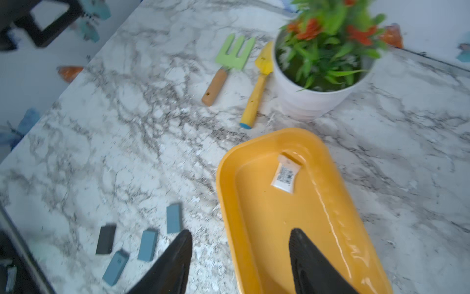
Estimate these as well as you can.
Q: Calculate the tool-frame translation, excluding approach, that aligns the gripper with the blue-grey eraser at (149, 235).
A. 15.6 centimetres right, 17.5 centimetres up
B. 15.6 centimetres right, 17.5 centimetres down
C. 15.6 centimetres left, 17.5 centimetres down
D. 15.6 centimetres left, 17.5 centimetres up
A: C
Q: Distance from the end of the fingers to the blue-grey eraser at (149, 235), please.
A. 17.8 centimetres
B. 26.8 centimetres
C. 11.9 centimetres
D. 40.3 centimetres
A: B
